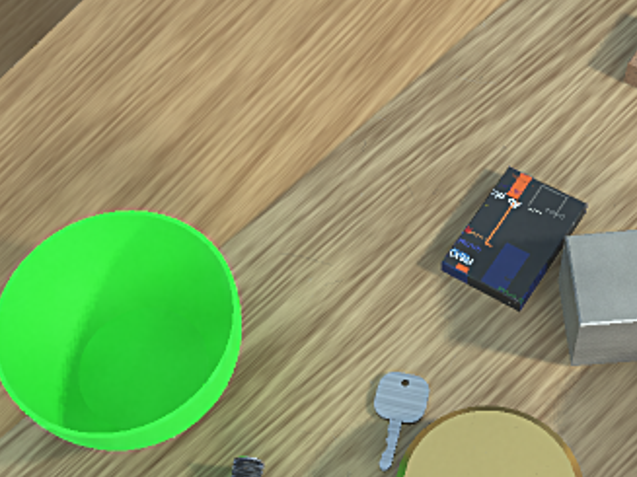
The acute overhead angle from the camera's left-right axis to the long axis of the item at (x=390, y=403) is 75°.
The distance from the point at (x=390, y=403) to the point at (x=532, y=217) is 0.126 metres.
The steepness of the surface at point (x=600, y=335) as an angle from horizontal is 90°.
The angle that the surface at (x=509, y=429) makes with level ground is 0°.
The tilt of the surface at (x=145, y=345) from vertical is 90°.
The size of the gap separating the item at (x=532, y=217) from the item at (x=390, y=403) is 0.058 metres.
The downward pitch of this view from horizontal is 60°.
